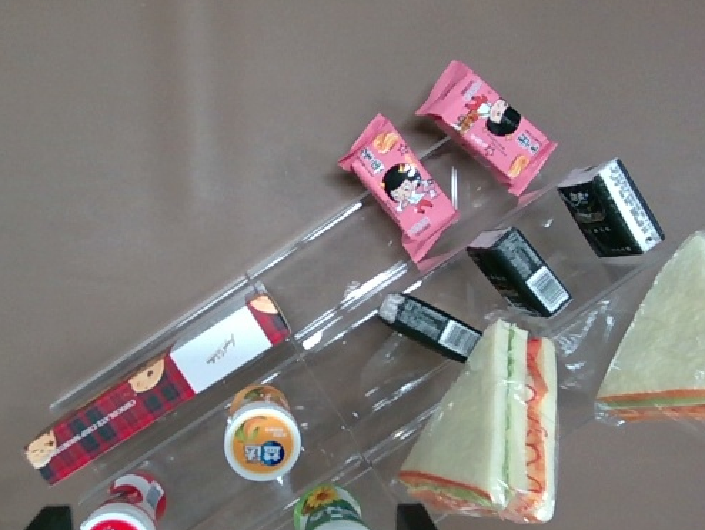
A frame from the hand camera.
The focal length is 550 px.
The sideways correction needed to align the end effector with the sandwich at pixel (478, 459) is 13.1 cm right.
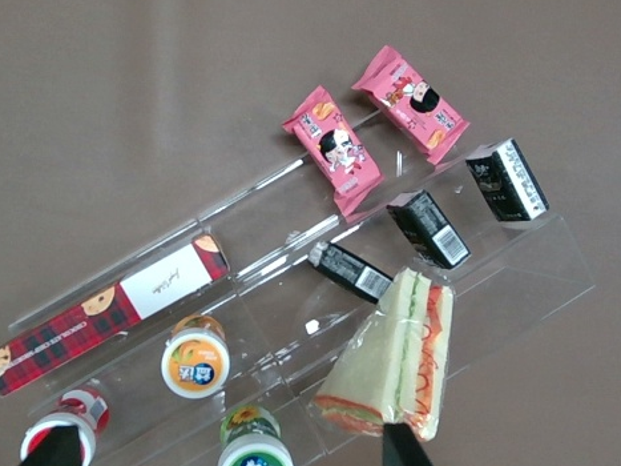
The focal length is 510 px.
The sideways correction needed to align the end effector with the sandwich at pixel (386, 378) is 9.0 cm right.
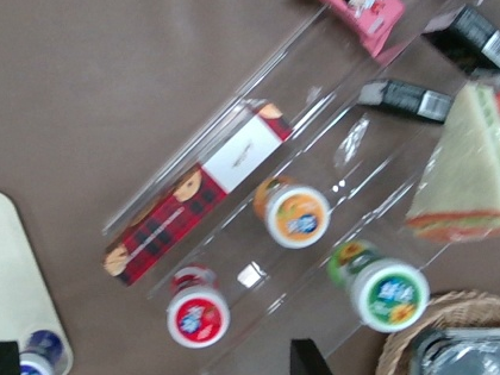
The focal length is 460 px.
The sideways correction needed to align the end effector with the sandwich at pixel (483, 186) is 23.3 cm right.
